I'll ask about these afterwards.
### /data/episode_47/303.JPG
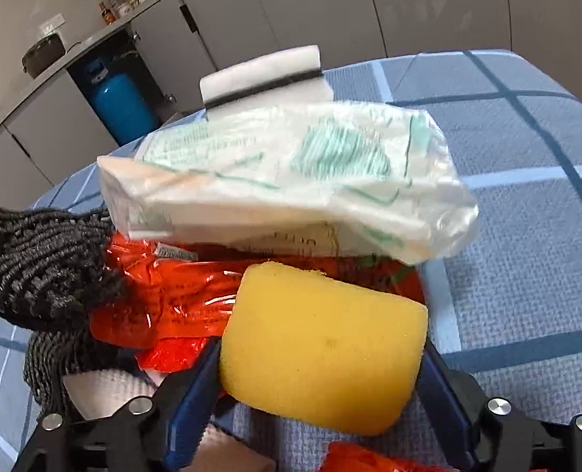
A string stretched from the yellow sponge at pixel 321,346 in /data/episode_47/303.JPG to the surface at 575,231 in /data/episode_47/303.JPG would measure 145 millimeters.
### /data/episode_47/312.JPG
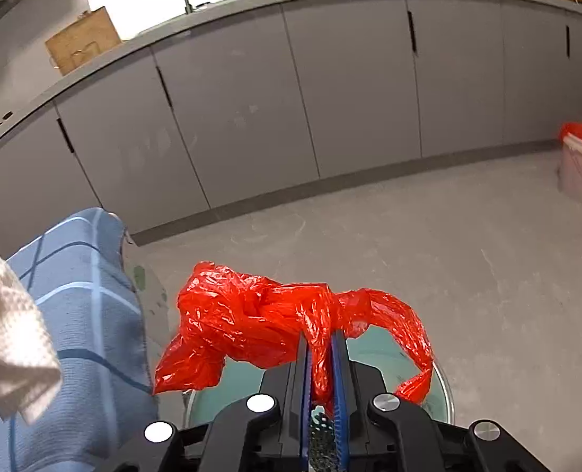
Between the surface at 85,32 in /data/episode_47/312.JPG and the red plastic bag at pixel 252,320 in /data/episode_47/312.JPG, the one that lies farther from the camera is the surface at 85,32 in /data/episode_47/312.JPG.
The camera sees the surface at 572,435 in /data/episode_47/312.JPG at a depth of 368 millimeters.
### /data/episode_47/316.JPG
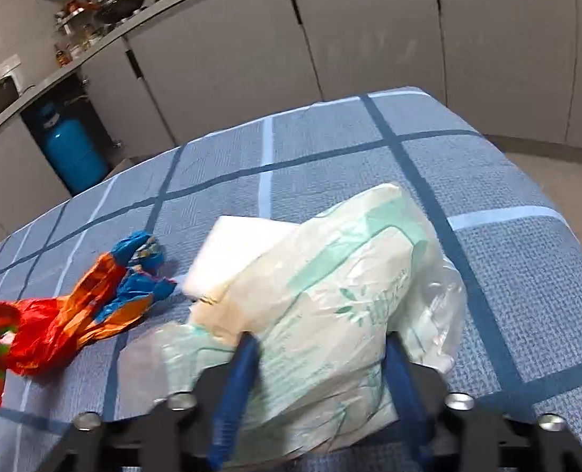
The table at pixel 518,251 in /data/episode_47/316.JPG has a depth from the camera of 145 millimeters.
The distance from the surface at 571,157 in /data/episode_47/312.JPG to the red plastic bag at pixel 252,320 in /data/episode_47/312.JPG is 1231 millimeters.
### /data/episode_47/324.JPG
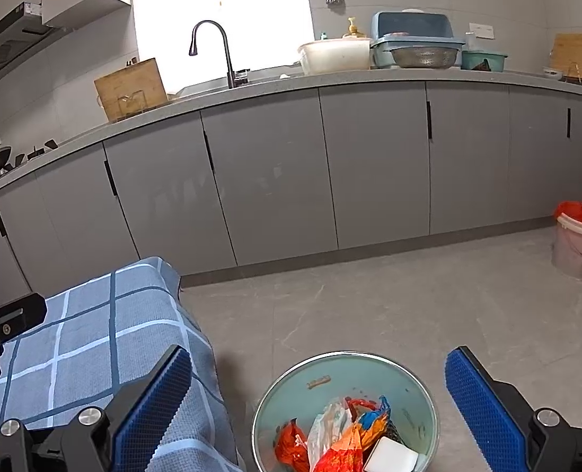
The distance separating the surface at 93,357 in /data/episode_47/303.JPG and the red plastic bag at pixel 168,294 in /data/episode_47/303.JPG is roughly 76 millimeters.
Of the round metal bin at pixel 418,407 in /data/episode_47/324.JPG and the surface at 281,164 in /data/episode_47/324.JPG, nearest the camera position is the round metal bin at pixel 418,407 in /data/episode_47/324.JPG.
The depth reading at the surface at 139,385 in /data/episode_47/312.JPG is 248 millimeters.
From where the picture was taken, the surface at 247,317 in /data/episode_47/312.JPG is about 137 millimeters away.
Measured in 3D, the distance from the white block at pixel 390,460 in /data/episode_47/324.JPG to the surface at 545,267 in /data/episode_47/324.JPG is 1215 millimeters.
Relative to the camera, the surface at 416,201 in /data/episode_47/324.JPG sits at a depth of 1254 millimeters.
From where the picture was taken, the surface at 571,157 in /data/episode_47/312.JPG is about 802 millimeters away.
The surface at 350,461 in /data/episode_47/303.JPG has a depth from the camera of 82 millimeters.
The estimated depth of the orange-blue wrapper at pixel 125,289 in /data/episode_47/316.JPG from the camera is 186 millimeters.
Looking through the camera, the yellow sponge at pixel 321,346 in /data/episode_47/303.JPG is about 101 millimeters away.
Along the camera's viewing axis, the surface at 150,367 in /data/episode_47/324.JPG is 326 millimeters out.
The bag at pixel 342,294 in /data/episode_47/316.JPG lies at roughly 99 millimeters from the camera.
